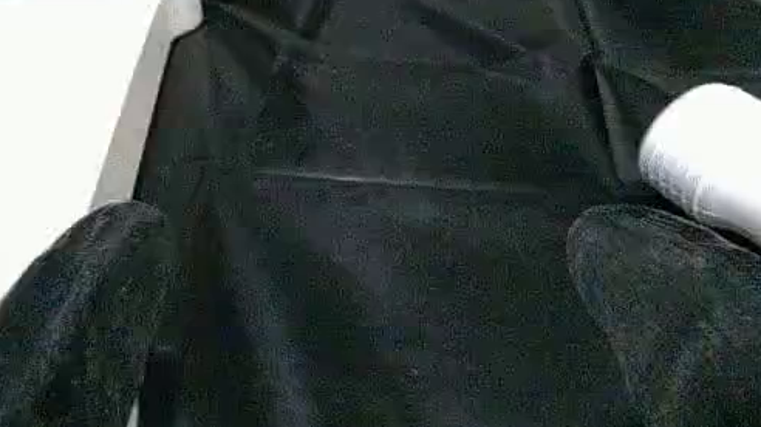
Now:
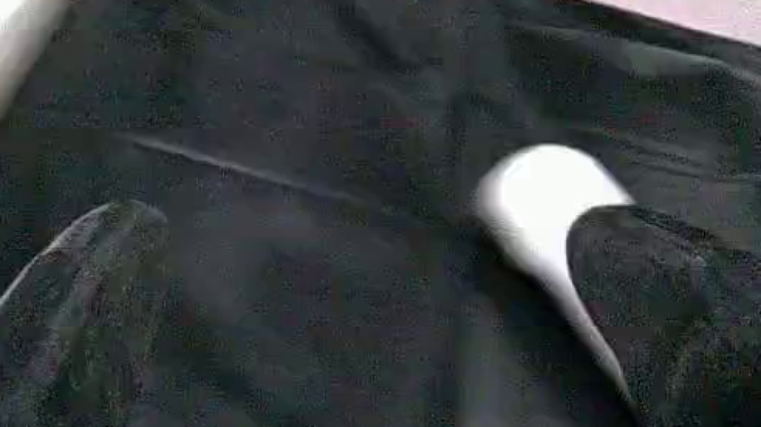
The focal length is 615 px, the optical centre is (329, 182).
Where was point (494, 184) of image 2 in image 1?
[653, 136]
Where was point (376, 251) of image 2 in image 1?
[538, 233]
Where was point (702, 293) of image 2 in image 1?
on the gripper
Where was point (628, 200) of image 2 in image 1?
out of view
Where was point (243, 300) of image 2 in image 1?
[412, 305]
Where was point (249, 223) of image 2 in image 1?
[396, 229]
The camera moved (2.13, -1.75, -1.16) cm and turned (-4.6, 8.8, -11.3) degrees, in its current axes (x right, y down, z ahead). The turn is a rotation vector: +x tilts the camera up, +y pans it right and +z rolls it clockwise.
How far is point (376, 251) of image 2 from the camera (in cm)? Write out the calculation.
Match in image 1: (538, 233)
Lens distortion: small
With the camera's turn undone = (538, 233) rotated by (4.6, -8.8, 11.3) degrees = (428, 212)
Parallax in x = 428 - 376 = 52 px
Pixels from centre = 428 - 329 = 99 px
Depth = (focal length · move right - pixels from centre · move ahead) / parallax = (615 · 2.13 - 99 · (-1.16)) / 52 = (1309.95 - (-114.84)) / 52 = 1424.79 / 52 = 27.4 cm
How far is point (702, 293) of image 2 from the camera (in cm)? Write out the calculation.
Match in image 1: it moves with the camera, so can't triangulate
Depth by eye ≈ 7.1 cm
